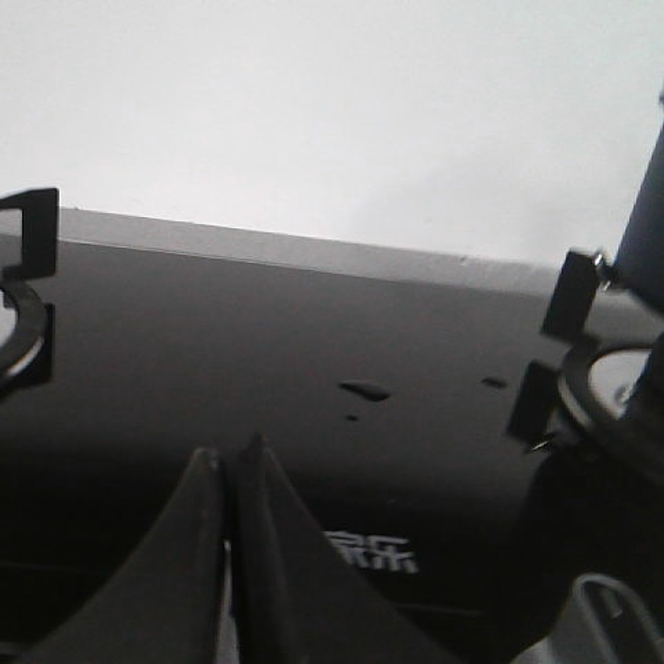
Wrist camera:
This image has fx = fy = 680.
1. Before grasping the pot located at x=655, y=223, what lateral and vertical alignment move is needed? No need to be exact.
18 cm right, 0 cm up
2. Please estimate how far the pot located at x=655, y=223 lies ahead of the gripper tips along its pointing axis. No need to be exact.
18 cm
